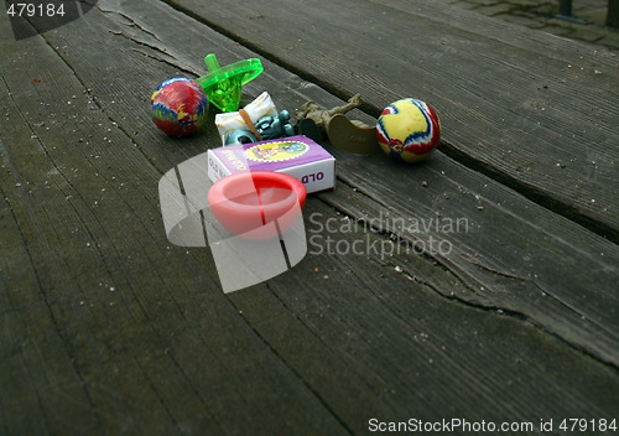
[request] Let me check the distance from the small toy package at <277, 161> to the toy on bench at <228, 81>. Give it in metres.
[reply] 0.085
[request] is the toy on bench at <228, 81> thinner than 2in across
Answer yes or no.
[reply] Yes.
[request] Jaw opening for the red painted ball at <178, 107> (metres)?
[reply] 0.029
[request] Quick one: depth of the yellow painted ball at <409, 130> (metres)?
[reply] 0.457
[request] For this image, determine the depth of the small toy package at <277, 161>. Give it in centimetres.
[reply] 44.9
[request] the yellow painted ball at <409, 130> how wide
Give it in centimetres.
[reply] 2.9
